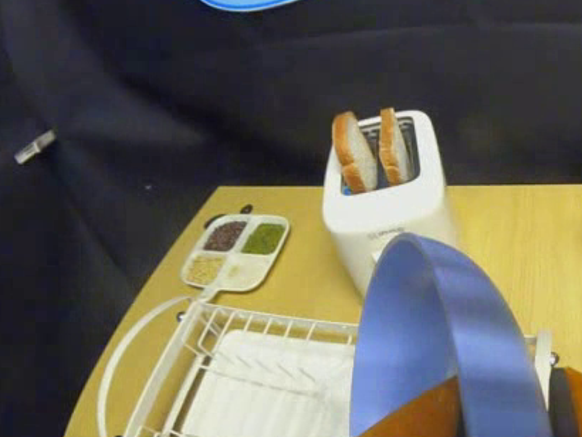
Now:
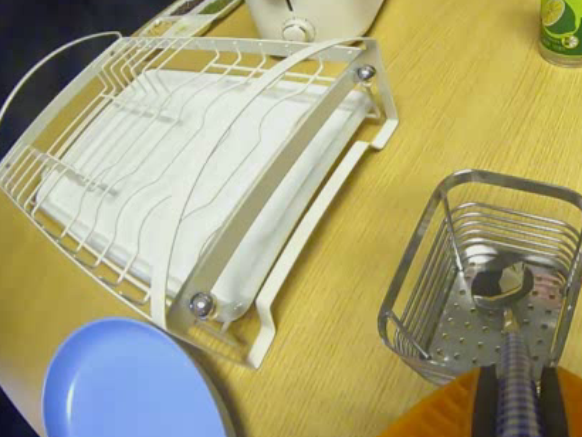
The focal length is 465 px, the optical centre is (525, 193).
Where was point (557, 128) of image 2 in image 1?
out of view
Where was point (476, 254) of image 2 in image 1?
out of view
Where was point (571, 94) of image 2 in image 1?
out of view
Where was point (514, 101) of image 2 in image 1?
out of view
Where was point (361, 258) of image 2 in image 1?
out of view
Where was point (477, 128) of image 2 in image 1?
out of view
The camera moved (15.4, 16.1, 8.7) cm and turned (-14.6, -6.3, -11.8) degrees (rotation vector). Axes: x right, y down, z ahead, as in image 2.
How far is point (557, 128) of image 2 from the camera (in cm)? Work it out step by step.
Match in image 1: out of view, so can't triangulate
Depth by eye ≈ 37.2 cm
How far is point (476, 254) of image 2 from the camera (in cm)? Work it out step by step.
Match in image 1: out of view, so can't triangulate
Depth by eye ≈ 28.6 cm
